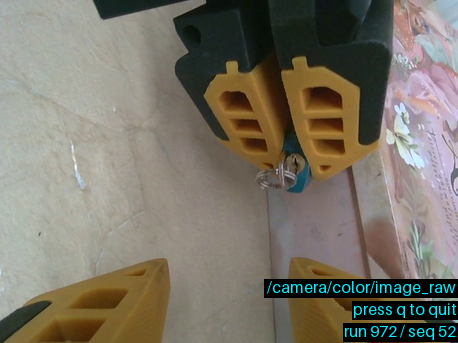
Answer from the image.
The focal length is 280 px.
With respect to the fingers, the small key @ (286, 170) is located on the right.
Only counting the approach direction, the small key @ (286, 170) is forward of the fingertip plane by 3.2 cm.
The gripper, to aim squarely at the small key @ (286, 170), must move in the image up.
